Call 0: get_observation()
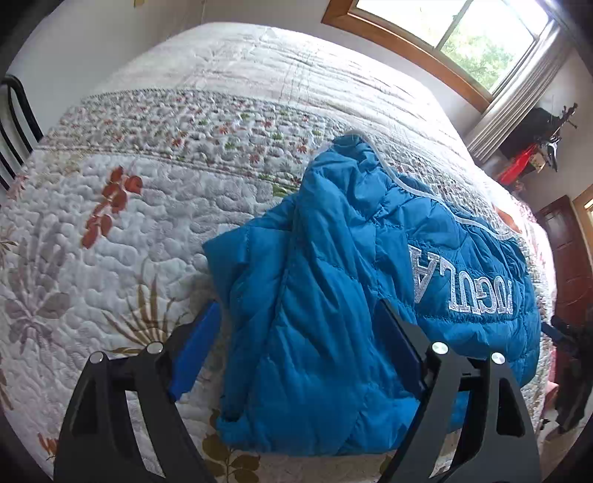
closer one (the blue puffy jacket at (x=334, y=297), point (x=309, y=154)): the blue puffy jacket at (x=334, y=297)
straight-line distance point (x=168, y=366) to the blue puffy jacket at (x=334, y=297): 9 cm
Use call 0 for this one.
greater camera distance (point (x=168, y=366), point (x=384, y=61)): point (x=384, y=61)
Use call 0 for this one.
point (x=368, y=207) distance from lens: 18 cm
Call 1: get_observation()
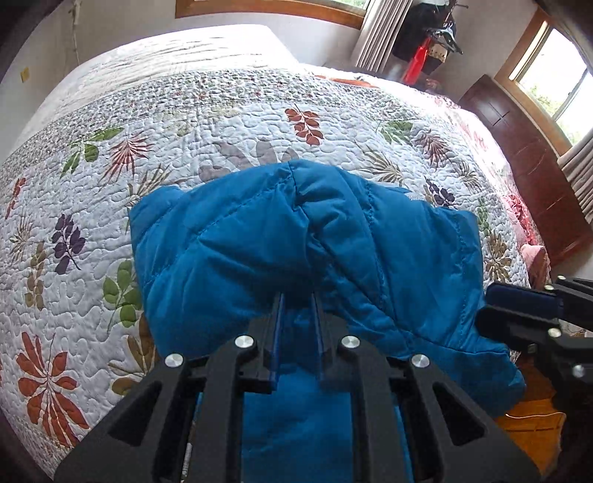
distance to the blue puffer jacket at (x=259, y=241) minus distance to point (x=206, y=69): -25 cm
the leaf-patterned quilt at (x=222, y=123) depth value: 29 cm
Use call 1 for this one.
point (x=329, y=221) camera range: 12 cm
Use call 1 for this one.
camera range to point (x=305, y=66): 107 cm
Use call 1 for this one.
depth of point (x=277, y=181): 13 cm
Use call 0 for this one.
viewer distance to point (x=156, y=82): 28 cm
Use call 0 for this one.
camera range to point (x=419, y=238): 19 cm
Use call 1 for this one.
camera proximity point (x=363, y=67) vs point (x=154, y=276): point (x=154, y=276)
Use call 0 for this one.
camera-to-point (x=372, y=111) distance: 38 cm
